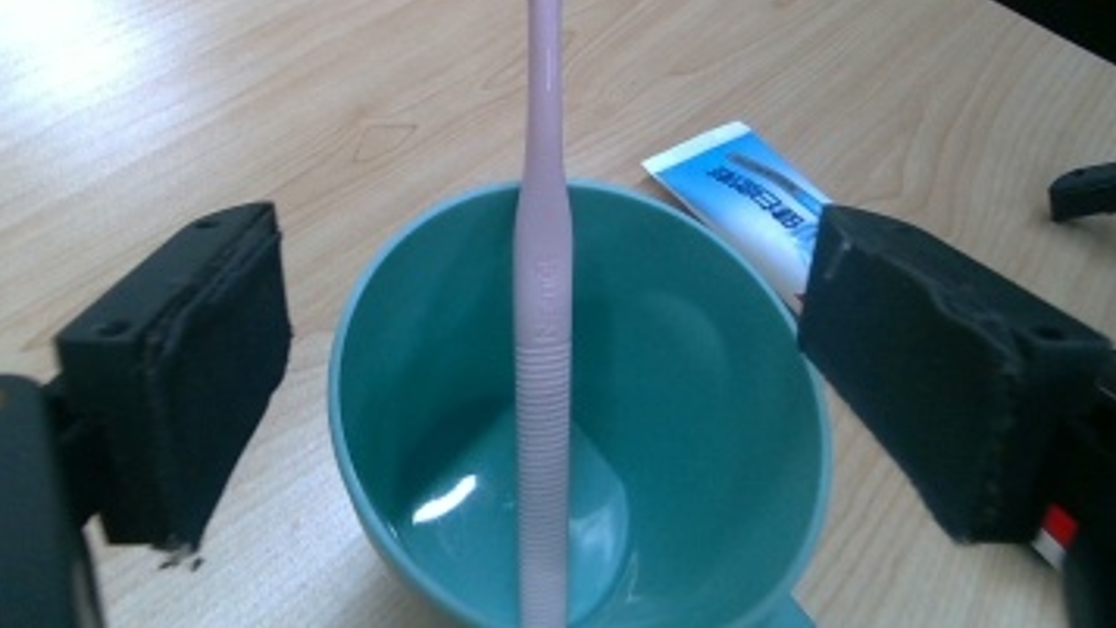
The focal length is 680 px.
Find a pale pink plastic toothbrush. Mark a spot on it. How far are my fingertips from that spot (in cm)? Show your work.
Where the fingertips would meet: pixel (563, 265), depth ~ 11.2 cm
Pale pink plastic toothbrush: pixel (545, 270), depth ~ 13.8 cm
Forward = object depth - fingertip depth = 13.8 - 11.2 = 2.6 cm
Right of the fingertips ~ -0.1 cm
Down from the fingertips ~ 0.1 cm
Distance = sqrt(forward**2 + right**2 + down**2) = sqrt(2.6**2 + (-0.1)**2 + 0.1**2) = 2.6 cm
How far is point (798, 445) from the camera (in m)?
0.121
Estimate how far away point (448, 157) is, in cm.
27.3
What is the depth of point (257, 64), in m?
0.290
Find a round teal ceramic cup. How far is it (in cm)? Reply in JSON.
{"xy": [654, 395], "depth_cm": 17.2}
